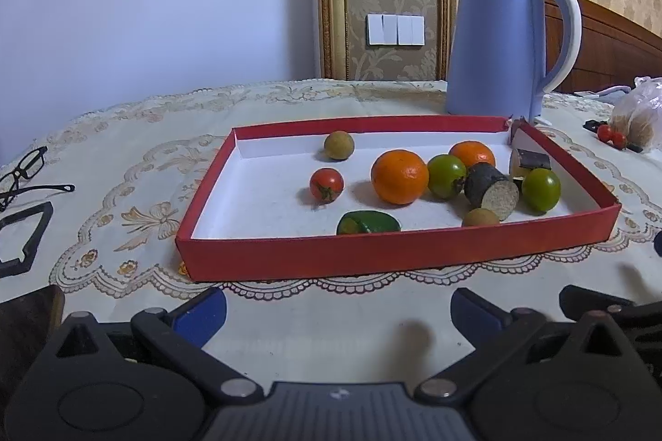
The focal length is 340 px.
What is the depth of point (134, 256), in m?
0.214
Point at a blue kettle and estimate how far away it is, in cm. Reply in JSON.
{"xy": [508, 46], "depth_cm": 37.1}
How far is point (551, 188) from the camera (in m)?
0.234
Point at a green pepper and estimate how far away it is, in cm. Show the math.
Pixel: (368, 223)
Edge pixels: (337, 223), (396, 219)
Apparent size = sqrt((396 - 337)^2 + (223 - 219)^2) = 59 px
Physical size ≈ 3.5 cm
Depth = focal length * physical size / apparent size = 340 * 3.5 / 59 = 20.2 cm
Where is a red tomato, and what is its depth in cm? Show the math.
Pixel: (326, 184)
Edge pixels: (313, 197), (338, 172)
Apparent size = sqrt((338 - 313)^2 + (197 - 172)^2) = 35 px
Physical size ≈ 2.7 cm
Depth = focal length * physical size / apparent size = 340 * 2.7 / 35 = 26.2 cm
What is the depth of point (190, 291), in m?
0.187
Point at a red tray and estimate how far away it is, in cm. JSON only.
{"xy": [394, 249], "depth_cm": 19.1}
